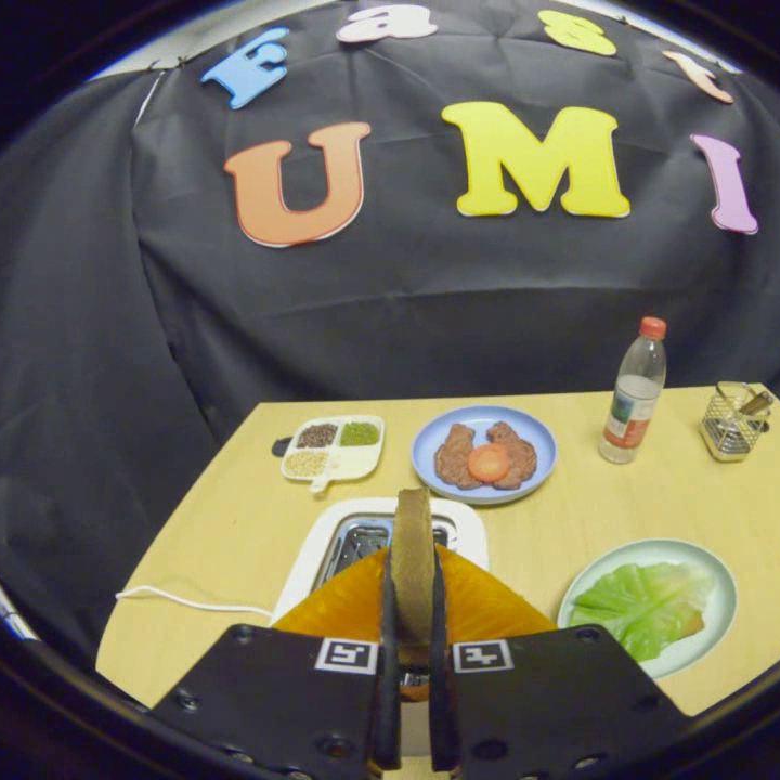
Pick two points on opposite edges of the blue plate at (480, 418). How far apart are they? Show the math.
True size: about 20.9 cm
Edges: (412, 455), (556, 455)
Apparent size = 556 - 412 = 144 px
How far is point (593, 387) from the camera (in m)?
0.73
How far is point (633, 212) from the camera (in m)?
0.52
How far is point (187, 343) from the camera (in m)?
0.68
